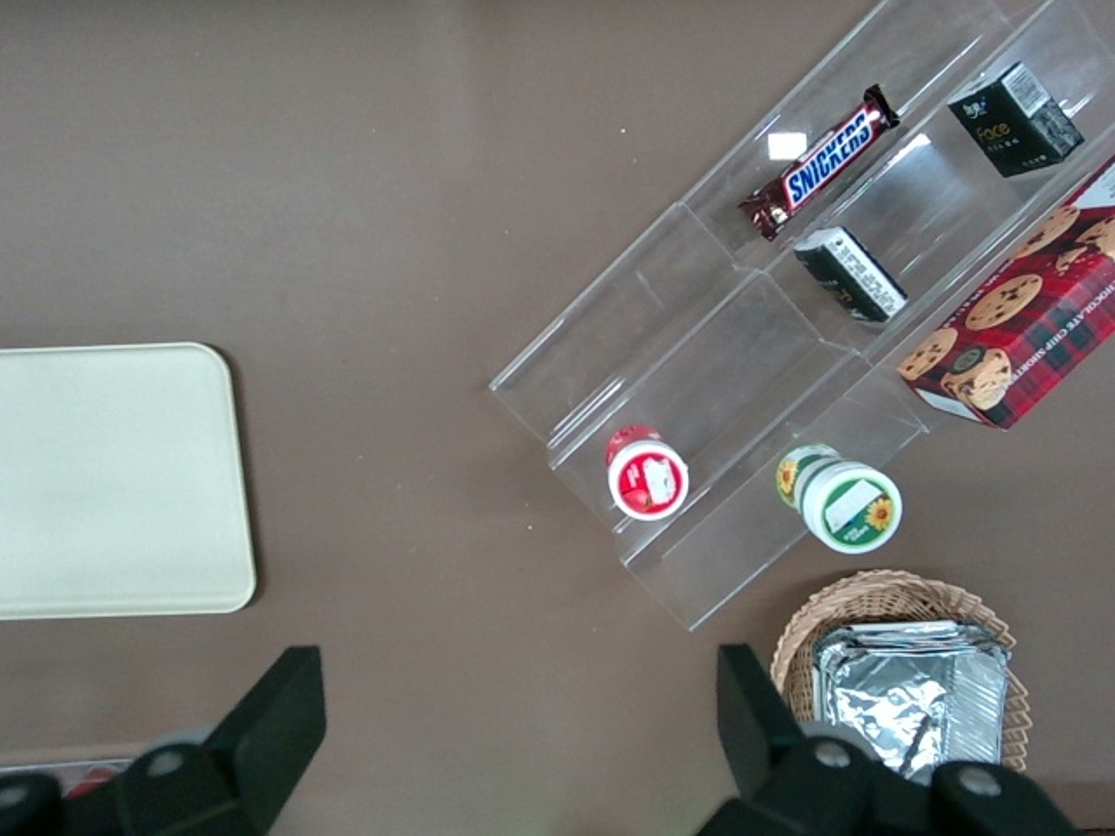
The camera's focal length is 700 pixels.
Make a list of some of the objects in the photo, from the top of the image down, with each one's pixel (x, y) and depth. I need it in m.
- brown chocolate bar: [776, 202], 0.502 m
- small black box: [833, 256], 0.461 m
- clear acrylic tray: [709, 333], 0.603 m
- red white small cup: [647, 479], 0.420 m
- white green-lidded container: [852, 507], 0.382 m
- round wicker basket: [877, 596], 0.628 m

